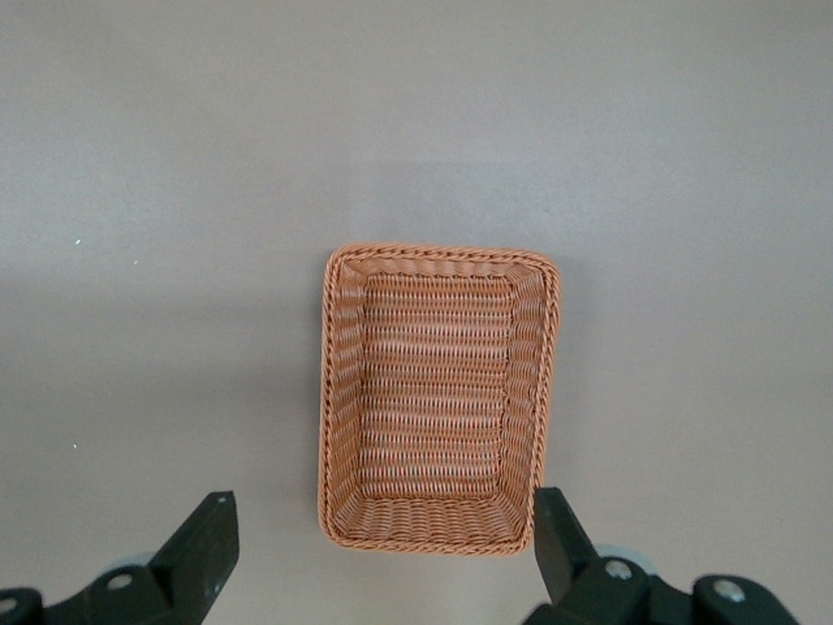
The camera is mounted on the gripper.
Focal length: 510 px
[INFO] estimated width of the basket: 24.1cm.
